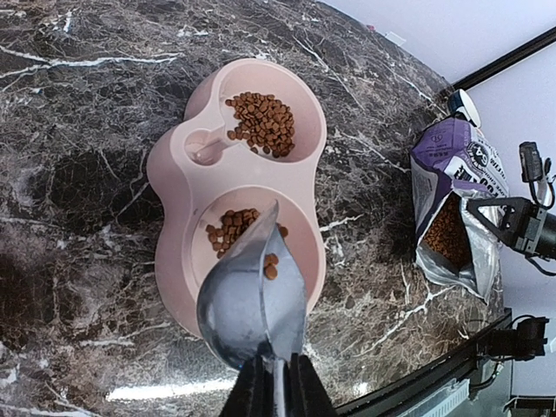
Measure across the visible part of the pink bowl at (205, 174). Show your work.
Actual size ≈ 14.3 cm
Edge pixels: (162, 202), (313, 189)
Apparent size = √((313 − 162)² + (202 − 189)²) = 152 px
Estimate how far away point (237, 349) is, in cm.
9.6
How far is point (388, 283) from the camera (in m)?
0.385
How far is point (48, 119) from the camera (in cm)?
22.4
